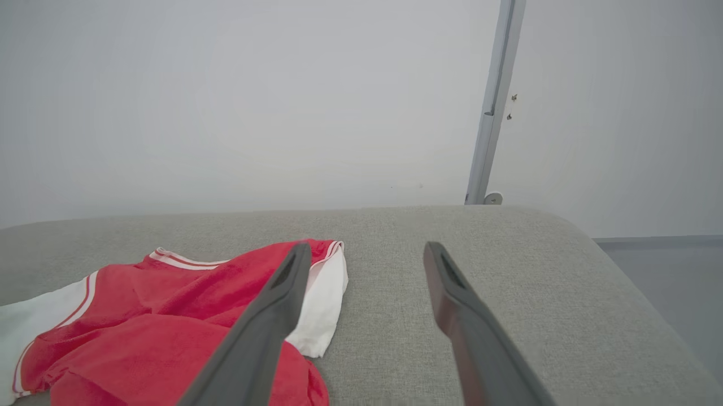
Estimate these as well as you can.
**Question:** please estimate depth for the spot at pixel x=109, y=213
(A) 117.0 cm
(B) 64.7 cm
(C) 35.8 cm
(D) 19.8 cm
**Answer:** B

**Question:** Is it the spot at pixel x=538, y=294 or the spot at pixel x=491, y=159 that's farther from the camera?
(A) the spot at pixel x=491, y=159
(B) the spot at pixel x=538, y=294
**Answer:** A

**Question:** The spot at pixel x=206, y=139 or the spot at pixel x=190, y=265: which one is farther away from the camera?
(A) the spot at pixel x=190, y=265
(B) the spot at pixel x=206, y=139
**Answer:** B

**Question:** In three-dimensional space, how far apart are the spot at pixel x=634, y=124 and the spot at pixel x=109, y=213?
(A) 120.7 cm
(B) 43.5 cm
(C) 72.4 cm
**Answer:** A

**Question:** what depth is the spot at pixel x=55, y=127 at
(A) 90.5 cm
(B) 54.1 cm
**Answer:** B

**Question:** Let me know the depth of the spot at pixel x=634, y=124.
(A) 232.0 cm
(B) 147.3 cm
(C) 93.5 cm
(D) 59.3 cm
**Answer:** D

**Question:** Estimate the distance that separates the spot at pixel x=206, y=139 and the spot at pixel x=190, y=265.
(A) 16.8 cm
(B) 30.6 cm
(C) 55.7 cm
**Answer:** B

